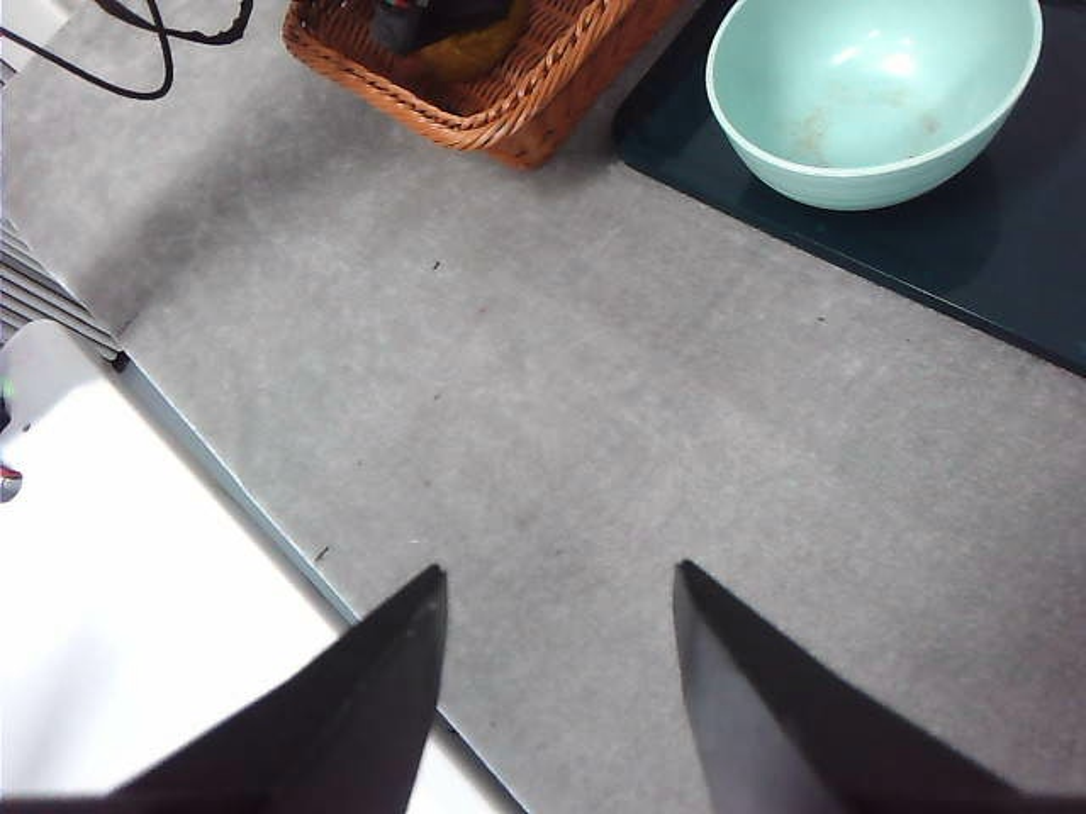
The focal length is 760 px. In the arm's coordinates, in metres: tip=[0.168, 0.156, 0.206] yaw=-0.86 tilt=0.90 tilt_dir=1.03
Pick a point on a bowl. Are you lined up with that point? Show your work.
Bowl: at (854, 102)
Where the gripper would land, going straight down: (746, 704)
Error right in the picture ≈ 0.077 m
Error up in the picture ≈ 0.254 m
Picture right, in the arm's axes = (cos(yaw), sin(yaw)) = (cos(-0.86), sin(-0.86)) = (0.652, -0.758)
Picture up, in the arm's axes = (-sin(yaw), cos(yaw)) = (0.758, 0.652)
Move = error right * picture right + error up * picture up = 0.077 * (0.652, -0.758) + 0.254 * (0.758, 0.652) = (0.243, 0.107) m
Goal = tip + move = (0.168, 0.156) + (0.243, 0.107) = (0.411, 0.263) m
Length of the move = sqrt(0.243^2 + 0.107^2) = 0.266 m
Lined up (within 0.02 m)? 0.266 >= 0.02, so no
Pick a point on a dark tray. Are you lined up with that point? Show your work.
Dark tray: at (990, 246)
Where the gripper would land, going straight down: (746, 704)
Error right in the picture ≈ 0.114 m
Error up in the picture ≈ 0.167 m
Picture right, in the arm's axes = (cos(yaw), sin(yaw)) = (cos(-0.86), sin(-0.86)) = (0.652, -0.758)
Picture up, in the arm's axes = (-sin(yaw), cos(yaw)) = (0.758, 0.652)
Move = error right * picture right + error up * picture up = 0.114 * (0.652, -0.758) + 0.167 * (0.758, 0.652) = (0.201, 0.022) m
Goal = tip + move = (0.168, 0.156) + (0.201, 0.022) = (0.369, 0.178) m
Length of the move = sqrt(0.201^2 + 0.022^2) = 0.202 m
Lined up (within 0.02 m)? 0.202 >= 0.02, so no
